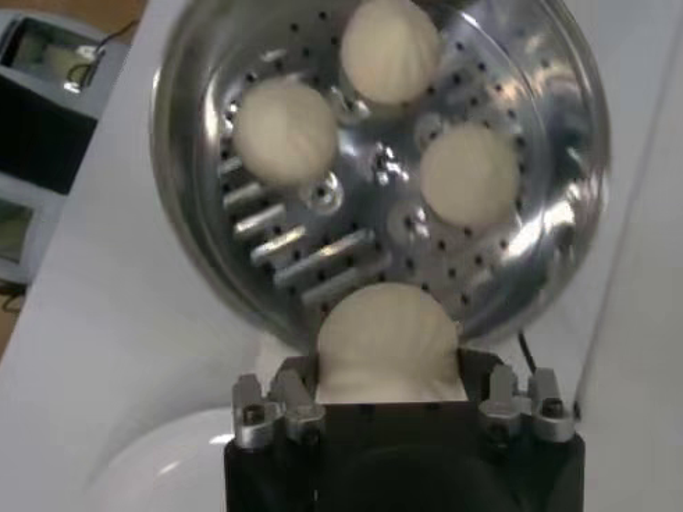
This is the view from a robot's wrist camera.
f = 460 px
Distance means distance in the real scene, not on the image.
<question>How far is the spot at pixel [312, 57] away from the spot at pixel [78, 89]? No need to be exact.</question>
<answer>92 centimeters</answer>
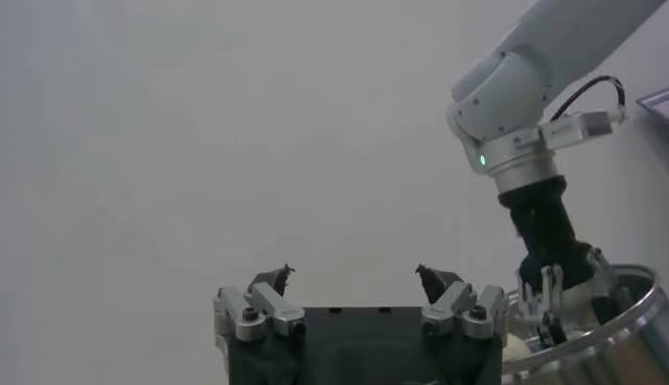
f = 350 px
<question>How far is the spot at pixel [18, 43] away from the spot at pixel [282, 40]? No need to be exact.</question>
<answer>57 centimeters</answer>
